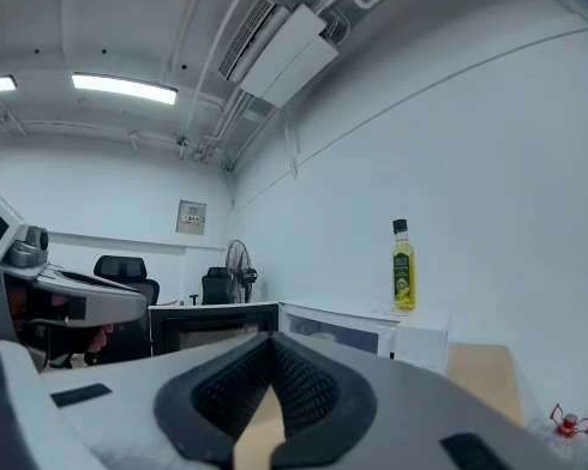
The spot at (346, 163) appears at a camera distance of 4.3 ft.
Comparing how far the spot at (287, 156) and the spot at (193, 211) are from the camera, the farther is the spot at (193, 211).
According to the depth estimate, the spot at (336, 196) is 4.4 ft from the camera.
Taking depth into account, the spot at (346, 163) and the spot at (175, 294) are 9.3 ft apart.
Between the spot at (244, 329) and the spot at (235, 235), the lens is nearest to the spot at (244, 329).
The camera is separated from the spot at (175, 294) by 7.7 ft.
